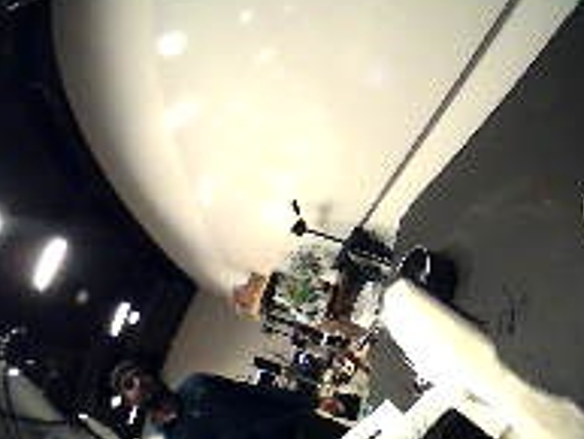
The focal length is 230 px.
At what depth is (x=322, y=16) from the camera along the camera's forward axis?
592 millimetres

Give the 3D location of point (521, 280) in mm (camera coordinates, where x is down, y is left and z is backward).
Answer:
(110, -385, -276)

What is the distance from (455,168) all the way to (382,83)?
0.395m

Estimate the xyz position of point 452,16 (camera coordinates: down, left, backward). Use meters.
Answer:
(-0.567, -0.389, -0.411)

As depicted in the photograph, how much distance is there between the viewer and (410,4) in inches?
17.65

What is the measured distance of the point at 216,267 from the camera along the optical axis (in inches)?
128.34

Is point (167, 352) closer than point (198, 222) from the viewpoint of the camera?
No

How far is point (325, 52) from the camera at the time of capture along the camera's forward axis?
0.685 meters

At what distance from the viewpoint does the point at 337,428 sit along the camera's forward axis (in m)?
0.886

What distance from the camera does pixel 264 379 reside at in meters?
3.809

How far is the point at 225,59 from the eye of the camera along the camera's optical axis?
863 mm

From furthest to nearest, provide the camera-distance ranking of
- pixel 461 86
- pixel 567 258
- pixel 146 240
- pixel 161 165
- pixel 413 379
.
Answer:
pixel 146 240
pixel 161 165
pixel 461 86
pixel 413 379
pixel 567 258

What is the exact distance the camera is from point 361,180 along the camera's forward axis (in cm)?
105.3

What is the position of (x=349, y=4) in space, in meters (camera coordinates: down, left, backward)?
(-0.632, -0.122, -0.529)

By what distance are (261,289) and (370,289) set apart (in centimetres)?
125.9

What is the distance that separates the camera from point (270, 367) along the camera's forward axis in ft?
13.007

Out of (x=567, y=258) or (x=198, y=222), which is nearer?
(x=567, y=258)

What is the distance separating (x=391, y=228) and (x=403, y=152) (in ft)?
1.684

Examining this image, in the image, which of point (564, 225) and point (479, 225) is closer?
point (564, 225)

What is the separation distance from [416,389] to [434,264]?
1.032 ft

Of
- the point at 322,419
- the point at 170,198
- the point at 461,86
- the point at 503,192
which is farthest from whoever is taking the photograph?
the point at 170,198

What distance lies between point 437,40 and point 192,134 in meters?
1.289

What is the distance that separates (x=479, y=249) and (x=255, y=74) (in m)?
0.971
